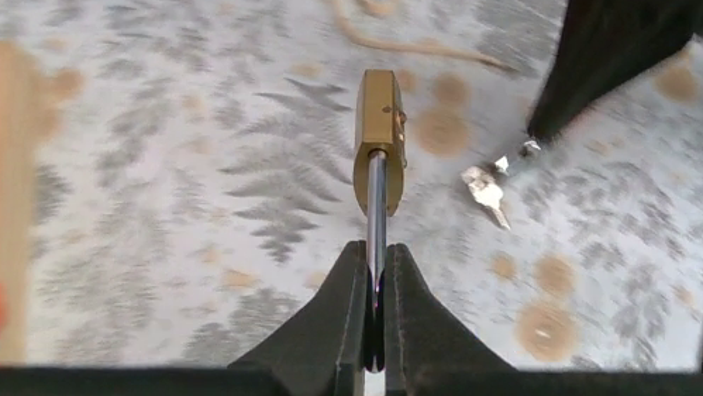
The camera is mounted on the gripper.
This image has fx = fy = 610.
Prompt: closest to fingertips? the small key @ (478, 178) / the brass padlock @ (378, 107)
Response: The brass padlock.

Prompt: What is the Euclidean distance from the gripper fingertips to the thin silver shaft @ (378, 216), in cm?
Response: ~1.3 centimeters.

